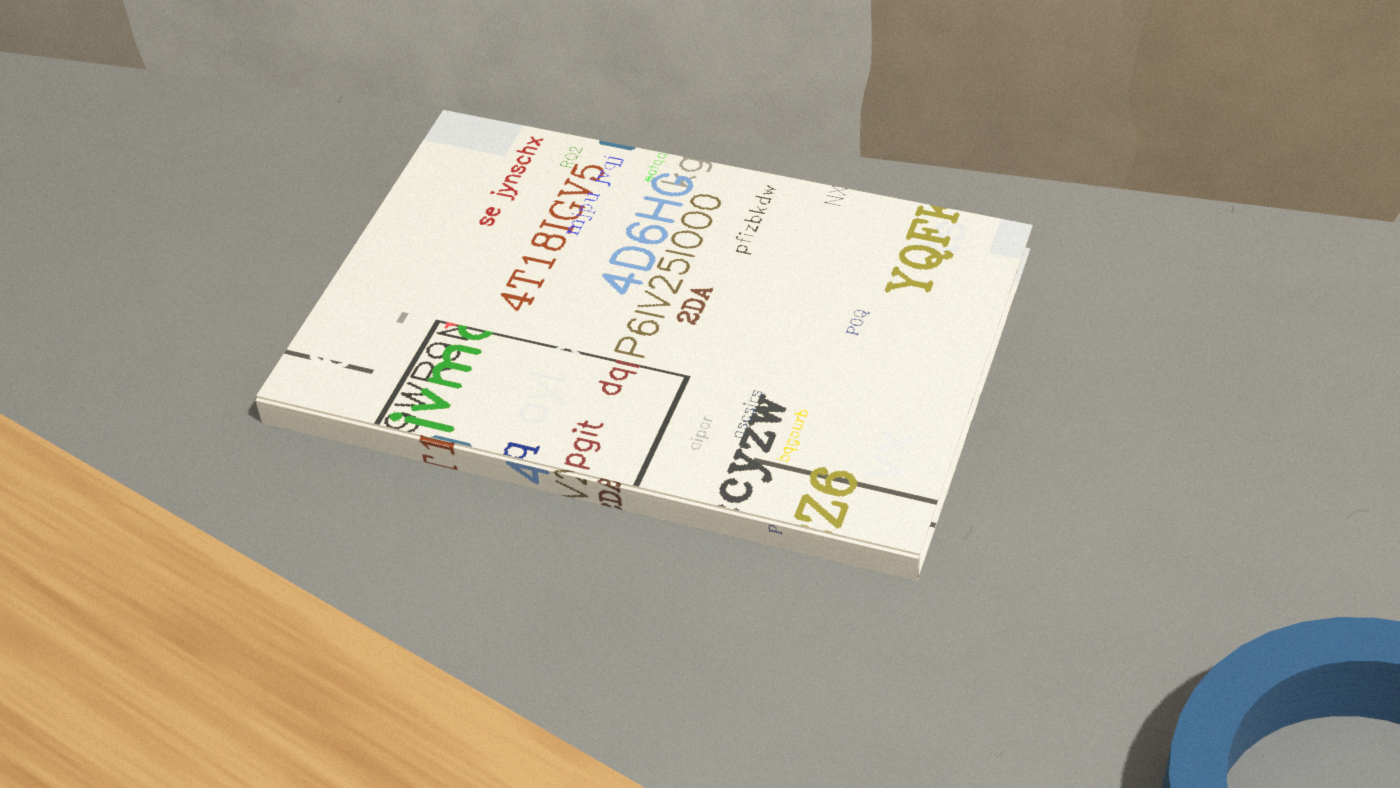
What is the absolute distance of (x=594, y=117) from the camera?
0.985 metres

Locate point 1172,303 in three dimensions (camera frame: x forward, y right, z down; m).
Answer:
(0.634, 0.143, -0.027)

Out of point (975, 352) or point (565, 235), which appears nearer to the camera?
point (975, 352)

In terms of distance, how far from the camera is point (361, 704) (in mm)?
545

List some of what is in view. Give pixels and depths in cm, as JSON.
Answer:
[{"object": "book", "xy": [662, 338], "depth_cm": 61.7}]

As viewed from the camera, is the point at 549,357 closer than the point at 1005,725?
No

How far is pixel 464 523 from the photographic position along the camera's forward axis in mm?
586

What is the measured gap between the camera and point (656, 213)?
2.147ft

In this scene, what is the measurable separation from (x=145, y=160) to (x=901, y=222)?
0.254m

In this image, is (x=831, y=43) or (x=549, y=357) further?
(x=831, y=43)

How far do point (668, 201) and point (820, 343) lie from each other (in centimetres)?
7.9

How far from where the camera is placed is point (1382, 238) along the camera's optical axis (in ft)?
2.131

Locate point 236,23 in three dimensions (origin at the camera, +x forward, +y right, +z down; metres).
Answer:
(0.995, -0.221, -0.176)

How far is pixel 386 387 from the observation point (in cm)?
60.8

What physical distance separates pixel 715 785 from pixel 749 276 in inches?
6.81

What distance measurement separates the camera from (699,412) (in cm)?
59.6

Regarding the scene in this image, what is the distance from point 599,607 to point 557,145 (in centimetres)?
18.1

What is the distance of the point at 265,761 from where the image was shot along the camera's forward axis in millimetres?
534
